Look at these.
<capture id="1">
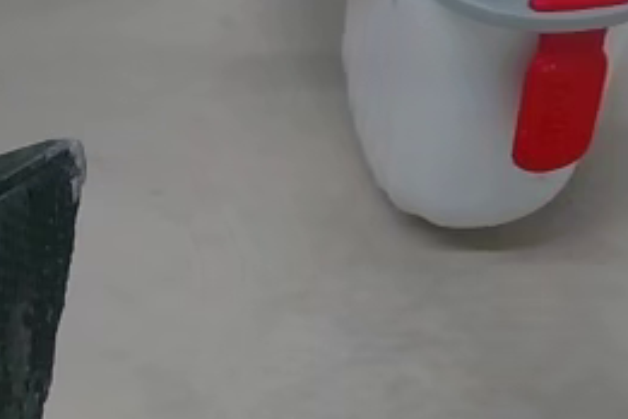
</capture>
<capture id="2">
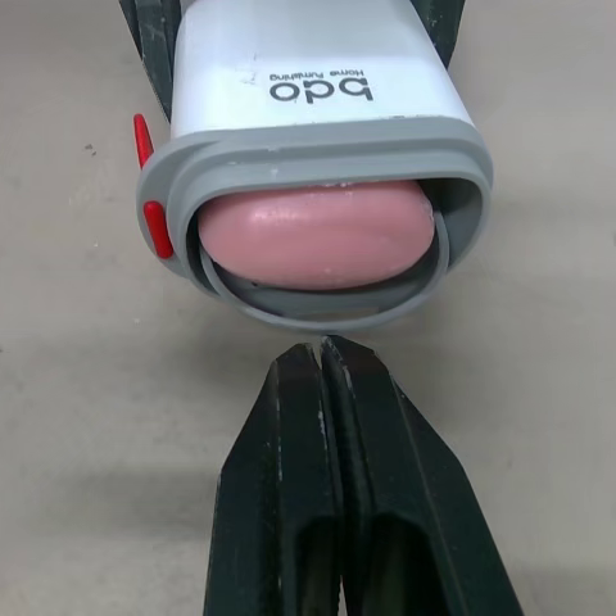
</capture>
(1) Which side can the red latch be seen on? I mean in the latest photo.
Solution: left
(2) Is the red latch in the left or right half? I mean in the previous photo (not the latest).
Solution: right
